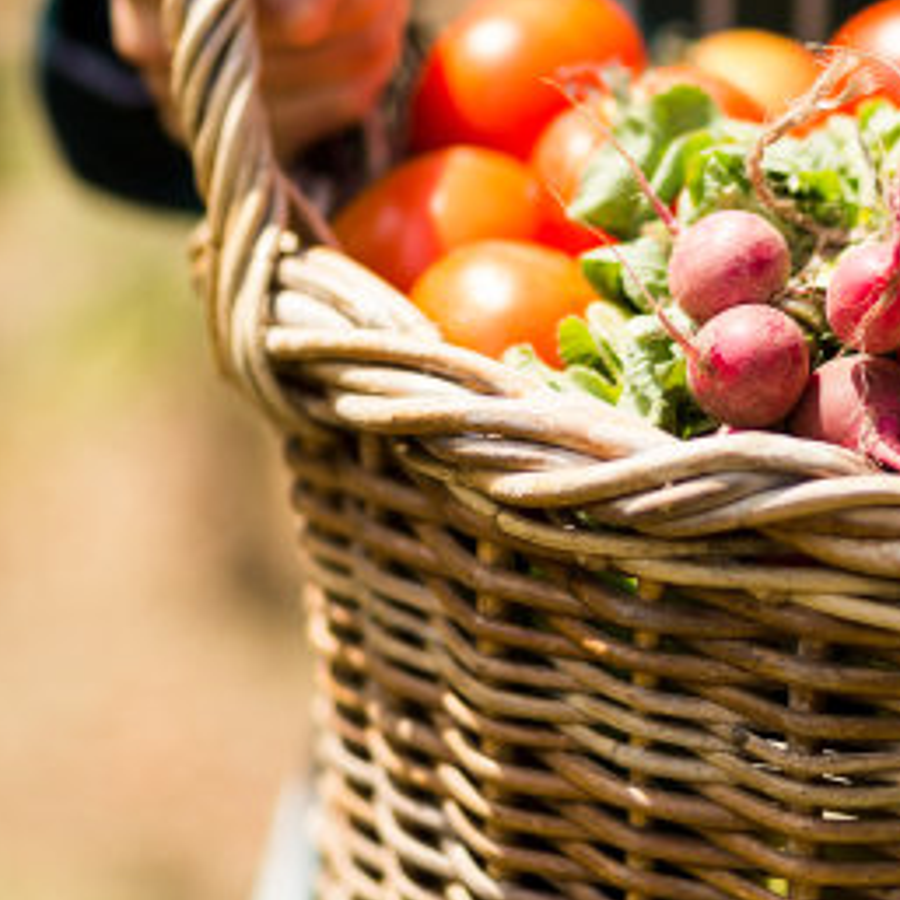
Input: depth of the basket handle at (x=232, y=145)
1: 171.9 cm
2: 329.4 cm
3: 89.7 cm
Output: 3
Input: From where this photo was taken, how far away is the tomato at (x=520, y=61)?
1: 47.2 cm
2: 98.5 cm
Output: 2
Input: How much is the distance from the basket handle at (x=232, y=145) to the tomato at (x=520, y=61)?
1: 11.4 cm
2: 6.9 cm
Output: 1
